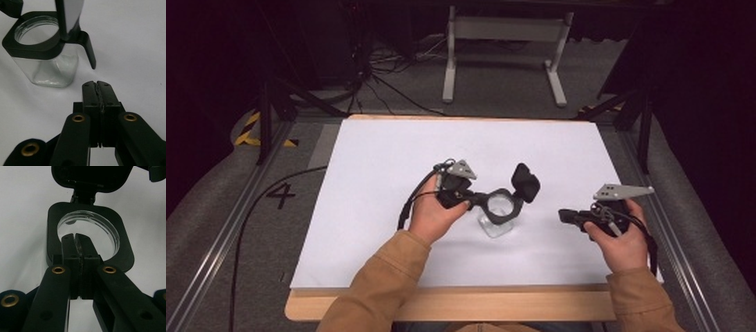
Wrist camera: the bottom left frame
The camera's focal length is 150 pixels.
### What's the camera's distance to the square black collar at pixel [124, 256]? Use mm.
123

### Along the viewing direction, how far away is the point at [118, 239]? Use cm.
14.1

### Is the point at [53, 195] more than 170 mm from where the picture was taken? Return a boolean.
true

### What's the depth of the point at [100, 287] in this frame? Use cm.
7.4

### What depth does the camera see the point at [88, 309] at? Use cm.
18.0

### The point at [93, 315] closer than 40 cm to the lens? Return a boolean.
true

